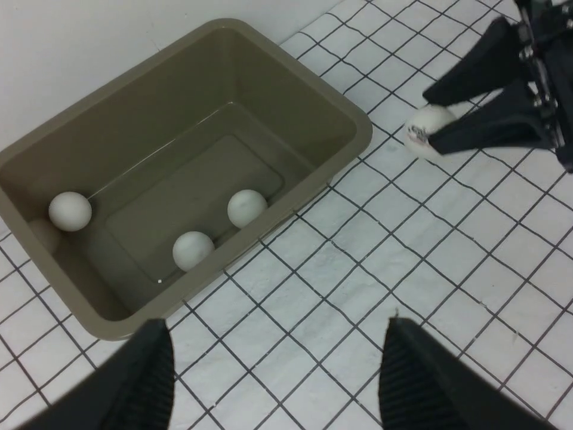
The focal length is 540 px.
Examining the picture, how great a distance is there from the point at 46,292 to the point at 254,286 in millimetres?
204

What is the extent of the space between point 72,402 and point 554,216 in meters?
0.549

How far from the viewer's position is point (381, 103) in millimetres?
628

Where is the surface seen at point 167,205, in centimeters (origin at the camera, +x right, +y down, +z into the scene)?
(-12.5, -1.0, 56.3)

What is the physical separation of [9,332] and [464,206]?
45.6 cm

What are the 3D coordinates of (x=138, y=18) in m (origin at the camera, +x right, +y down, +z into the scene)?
(-0.141, -0.187, 0.512)

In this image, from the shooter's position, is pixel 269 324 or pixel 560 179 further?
pixel 560 179

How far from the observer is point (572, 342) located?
47.7cm

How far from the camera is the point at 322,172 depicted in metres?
0.467

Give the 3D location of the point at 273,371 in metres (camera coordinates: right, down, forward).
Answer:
(-0.011, 0.137, 0.470)

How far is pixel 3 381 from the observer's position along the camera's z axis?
0.472 m

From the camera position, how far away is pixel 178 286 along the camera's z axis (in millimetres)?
414

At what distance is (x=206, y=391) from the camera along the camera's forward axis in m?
0.463

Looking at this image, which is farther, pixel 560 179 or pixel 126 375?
pixel 560 179

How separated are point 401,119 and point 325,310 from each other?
24.7 centimetres

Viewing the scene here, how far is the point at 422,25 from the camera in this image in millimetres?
694

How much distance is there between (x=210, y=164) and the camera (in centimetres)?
59.0

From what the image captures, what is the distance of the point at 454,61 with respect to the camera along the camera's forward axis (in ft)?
2.166

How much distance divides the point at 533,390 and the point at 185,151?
1.348 ft

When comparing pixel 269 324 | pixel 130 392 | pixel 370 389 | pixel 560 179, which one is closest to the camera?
pixel 130 392

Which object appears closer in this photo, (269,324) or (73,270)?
(73,270)

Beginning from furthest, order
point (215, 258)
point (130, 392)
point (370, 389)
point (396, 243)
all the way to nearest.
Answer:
point (396, 243) > point (370, 389) > point (215, 258) > point (130, 392)

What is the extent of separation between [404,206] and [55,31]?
1.195ft
